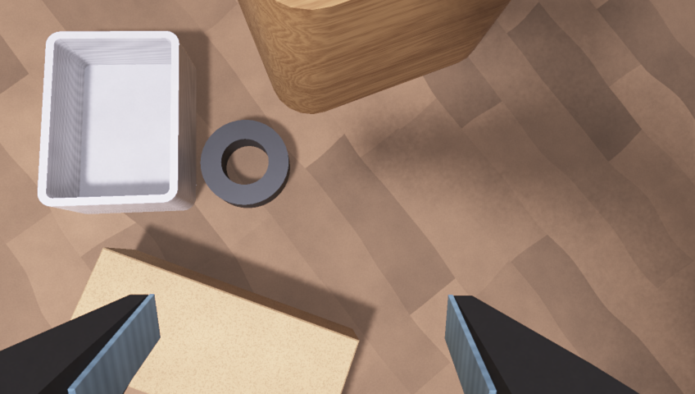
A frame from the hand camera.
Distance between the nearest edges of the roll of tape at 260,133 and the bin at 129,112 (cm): 0.8 cm
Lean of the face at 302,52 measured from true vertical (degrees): 0°
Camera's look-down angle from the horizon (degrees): 80°
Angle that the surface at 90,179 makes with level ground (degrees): 0°
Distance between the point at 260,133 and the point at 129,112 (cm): 9.7 cm
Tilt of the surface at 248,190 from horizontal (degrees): 0°
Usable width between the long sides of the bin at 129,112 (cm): 7.2 cm
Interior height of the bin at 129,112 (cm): 3.8 cm
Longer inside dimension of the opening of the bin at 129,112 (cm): 10.2 cm
